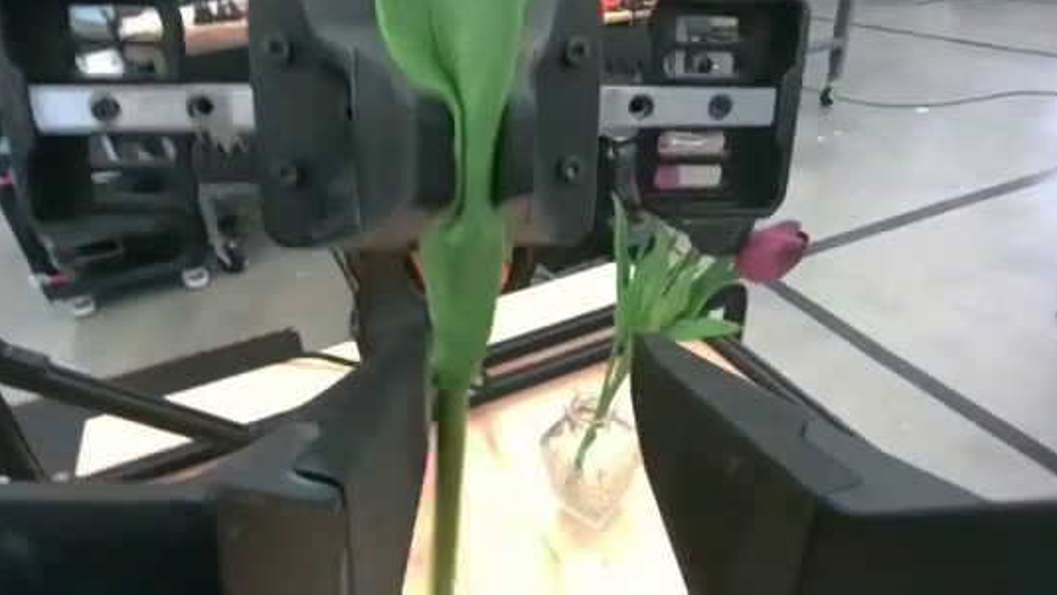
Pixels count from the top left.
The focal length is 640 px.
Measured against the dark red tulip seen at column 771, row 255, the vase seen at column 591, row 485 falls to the left in the image.
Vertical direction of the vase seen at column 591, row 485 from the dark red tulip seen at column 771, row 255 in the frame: down
